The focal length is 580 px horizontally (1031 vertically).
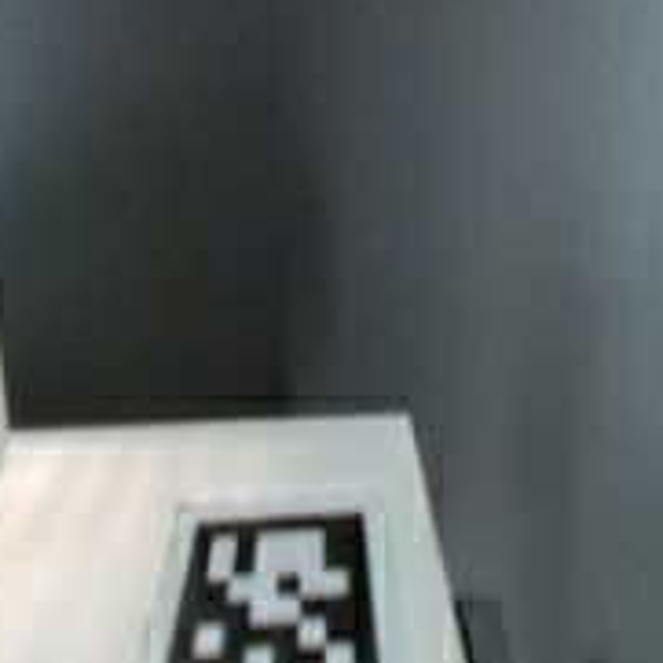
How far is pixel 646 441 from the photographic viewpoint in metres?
0.11

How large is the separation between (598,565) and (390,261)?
0.06 metres

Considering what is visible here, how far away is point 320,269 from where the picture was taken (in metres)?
0.10

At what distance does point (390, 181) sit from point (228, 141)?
0.092 feet

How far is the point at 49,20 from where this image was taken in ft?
0.31

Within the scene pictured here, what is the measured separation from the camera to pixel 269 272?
10.3 centimetres

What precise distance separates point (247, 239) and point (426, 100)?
34mm

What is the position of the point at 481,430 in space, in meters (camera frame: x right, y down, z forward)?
(0.028, 0.011, 0.110)

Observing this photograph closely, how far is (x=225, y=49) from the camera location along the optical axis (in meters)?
0.10

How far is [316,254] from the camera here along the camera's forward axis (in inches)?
4.05

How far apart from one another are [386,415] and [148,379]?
0.04 meters

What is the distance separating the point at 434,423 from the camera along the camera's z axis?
109 millimetres

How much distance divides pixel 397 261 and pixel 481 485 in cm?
3.0

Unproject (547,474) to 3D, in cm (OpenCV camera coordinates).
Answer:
(4.2, 1.5, 11.2)

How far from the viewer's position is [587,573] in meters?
0.12

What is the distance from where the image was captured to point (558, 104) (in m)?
0.10

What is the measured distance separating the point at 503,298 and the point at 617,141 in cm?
2.4

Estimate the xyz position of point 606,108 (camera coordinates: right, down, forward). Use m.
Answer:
(0.048, -0.022, 0.101)
